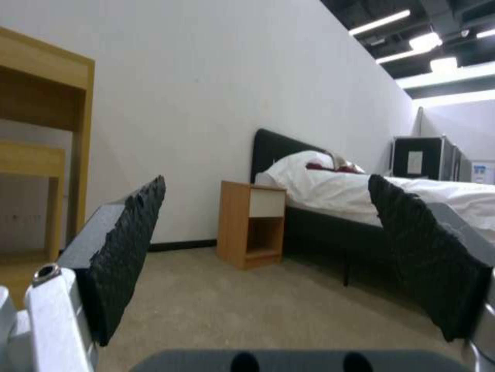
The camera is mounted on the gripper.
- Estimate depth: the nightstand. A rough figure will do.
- 1.7 meters
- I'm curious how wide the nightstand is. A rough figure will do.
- 0.5 meters
